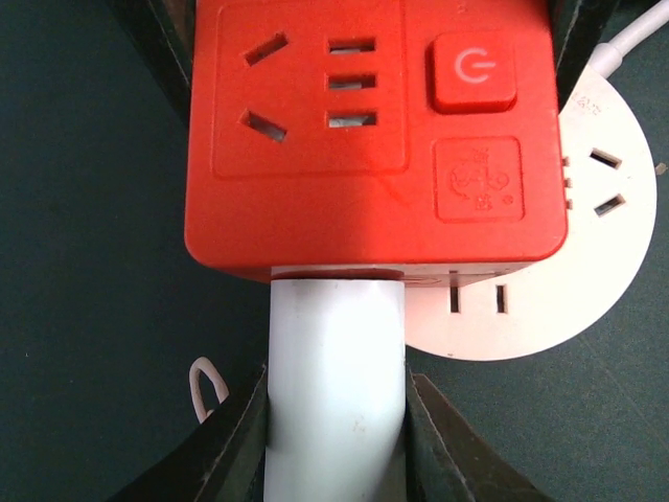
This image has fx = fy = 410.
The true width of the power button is 0.5 inches.
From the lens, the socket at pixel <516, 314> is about 5.0 inches away.
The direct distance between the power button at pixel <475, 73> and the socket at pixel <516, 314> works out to 3.4 inches.
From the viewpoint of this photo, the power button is 2.4 inches away.
